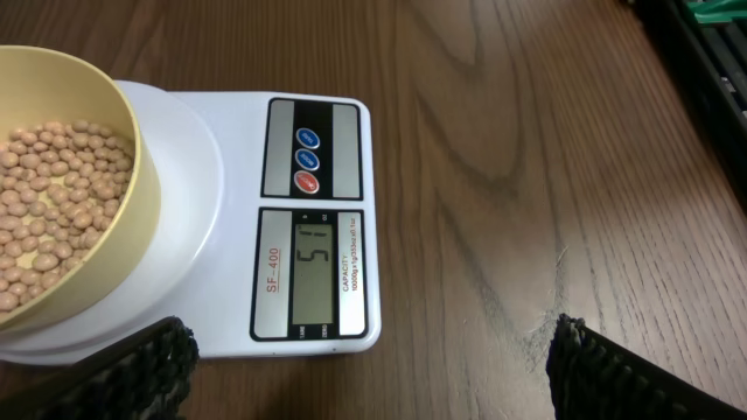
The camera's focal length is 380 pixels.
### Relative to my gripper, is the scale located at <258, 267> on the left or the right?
left

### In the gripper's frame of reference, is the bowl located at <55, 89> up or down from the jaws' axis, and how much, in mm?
45 mm up

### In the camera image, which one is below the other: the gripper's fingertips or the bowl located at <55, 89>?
the gripper's fingertips

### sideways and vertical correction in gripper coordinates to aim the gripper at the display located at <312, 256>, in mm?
32 mm to the left / 35 mm down

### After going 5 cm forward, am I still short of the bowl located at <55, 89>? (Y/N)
Y

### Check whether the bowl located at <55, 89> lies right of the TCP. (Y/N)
N

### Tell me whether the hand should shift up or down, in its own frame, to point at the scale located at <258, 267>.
down

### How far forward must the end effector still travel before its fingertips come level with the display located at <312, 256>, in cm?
9.5 cm

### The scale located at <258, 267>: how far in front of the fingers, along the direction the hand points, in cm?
8.6 cm

